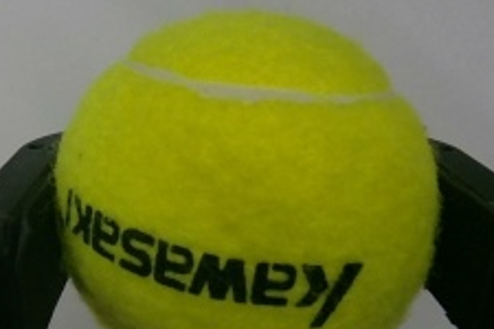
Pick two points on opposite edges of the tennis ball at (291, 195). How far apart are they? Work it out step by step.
Actual span: about 5.9 cm
Edges: (61, 215), (435, 183)
Span in the image = sqrt((435 - 61)^2 + (215 - 183)^2) = 375 px
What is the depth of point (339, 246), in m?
0.063
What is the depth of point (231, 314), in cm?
6.5
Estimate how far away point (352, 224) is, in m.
0.064
